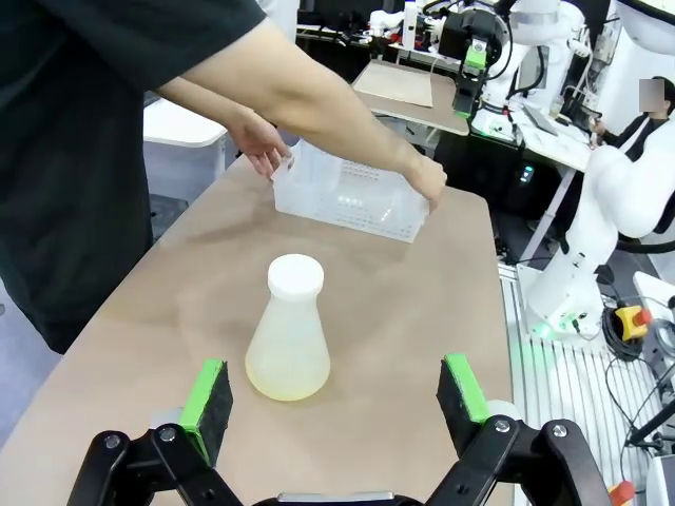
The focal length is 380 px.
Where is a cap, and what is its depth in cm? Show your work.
Position in the image: (293, 274)
Edge pixels: (268, 277), (323, 277)
Size in the image = 323 - 268 = 55 px
Real size ~ 5.0 cm
Distance = focal length * real size / size in the image = 380 * 5.0 / 55 = 34.5 cm
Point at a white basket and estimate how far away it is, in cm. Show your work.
Position in the image: (327, 189)
Edge pixels: (277, 171), (423, 223)
Size in the image = sqrt((423 - 277)**2 + (223 - 171)**2) = 155 px
Real size ~ 27.6 cm
Distance = focal length * real size / size in the image = 380 * 27.6 / 155 = 67.7 cm
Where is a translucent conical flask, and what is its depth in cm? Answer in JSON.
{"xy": [287, 355], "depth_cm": 38.6}
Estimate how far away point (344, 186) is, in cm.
65.3
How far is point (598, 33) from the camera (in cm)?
302.2
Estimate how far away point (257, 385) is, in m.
0.426
